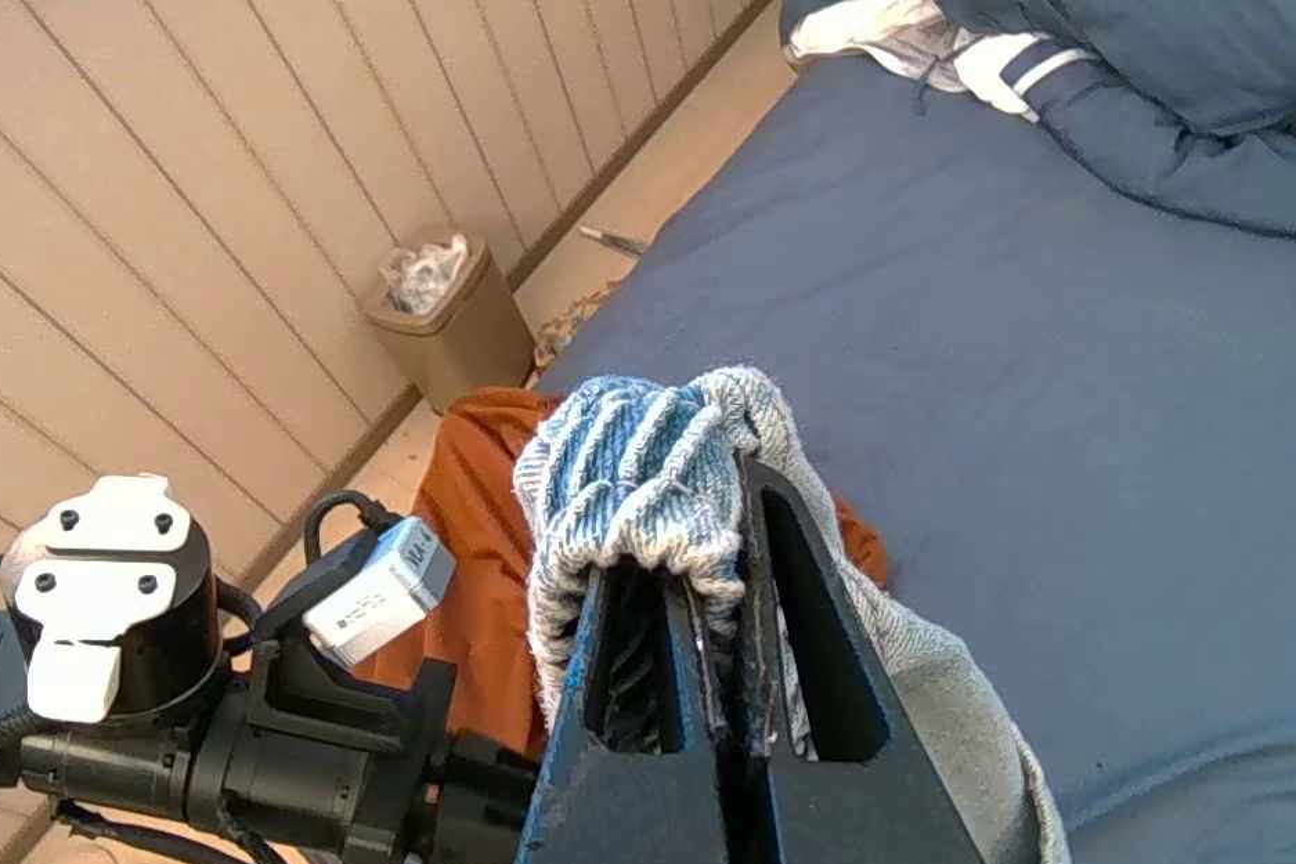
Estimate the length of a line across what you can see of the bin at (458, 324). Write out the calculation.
Real size ~ 25.4 cm
Edges: (393, 356), (512, 298)
Apparent size = sqrt((512 - 393)**2 + (356 - 298)**2) = 132 px
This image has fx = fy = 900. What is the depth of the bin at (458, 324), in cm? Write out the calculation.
Depth = focal length * real size / apparent size = 900 * 25.4 / 132 = 173.2 cm
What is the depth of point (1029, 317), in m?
0.881
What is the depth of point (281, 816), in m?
0.306
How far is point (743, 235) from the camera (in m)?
1.041
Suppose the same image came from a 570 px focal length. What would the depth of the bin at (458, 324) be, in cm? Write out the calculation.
Depth = focal length * real size / apparent size = 570 * 25.4 / 132 = 109.7 cm
